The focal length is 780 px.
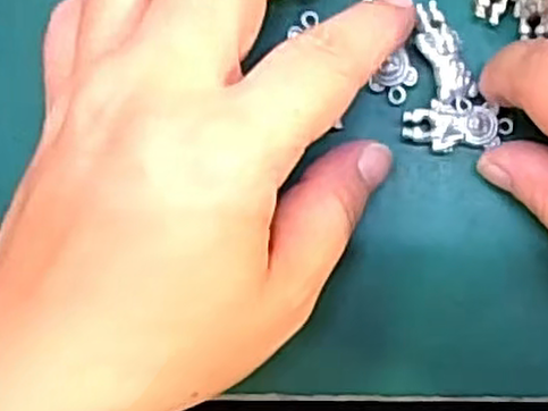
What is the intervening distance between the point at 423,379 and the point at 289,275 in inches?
2.62

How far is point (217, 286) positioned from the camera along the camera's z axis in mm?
185

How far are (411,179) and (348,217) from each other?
0.034 meters

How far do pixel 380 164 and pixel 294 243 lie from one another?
0.124 feet

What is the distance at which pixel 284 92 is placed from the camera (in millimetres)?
193

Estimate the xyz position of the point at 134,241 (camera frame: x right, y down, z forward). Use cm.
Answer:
(-2.9, 0.9, 18.7)

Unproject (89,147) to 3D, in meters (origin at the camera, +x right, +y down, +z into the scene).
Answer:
(-0.039, -0.012, 0.196)

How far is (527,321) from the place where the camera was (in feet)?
0.784

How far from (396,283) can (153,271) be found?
3.36 inches

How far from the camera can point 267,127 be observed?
18.9 cm

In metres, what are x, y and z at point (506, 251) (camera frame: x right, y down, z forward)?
(0.073, 0.014, 0.239)

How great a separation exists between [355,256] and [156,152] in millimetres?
81

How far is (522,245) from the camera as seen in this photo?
23.9 cm

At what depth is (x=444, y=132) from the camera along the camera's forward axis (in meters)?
0.233

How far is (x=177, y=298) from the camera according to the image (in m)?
0.185

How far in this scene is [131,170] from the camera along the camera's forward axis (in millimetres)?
188

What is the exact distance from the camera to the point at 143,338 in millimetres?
187

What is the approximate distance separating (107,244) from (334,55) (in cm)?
7.0
